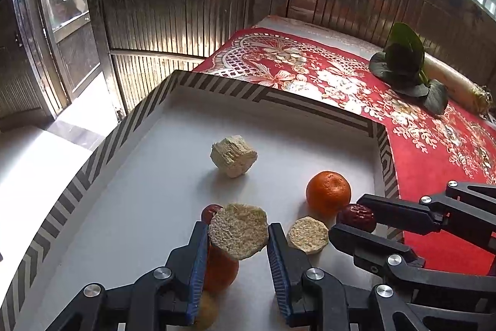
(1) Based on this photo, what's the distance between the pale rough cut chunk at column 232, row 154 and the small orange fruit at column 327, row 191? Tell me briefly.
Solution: Just about 7 cm.
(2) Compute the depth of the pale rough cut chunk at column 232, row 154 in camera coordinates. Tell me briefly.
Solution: About 17 cm.
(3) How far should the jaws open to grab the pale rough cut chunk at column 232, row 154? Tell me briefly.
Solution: 3 cm wide.
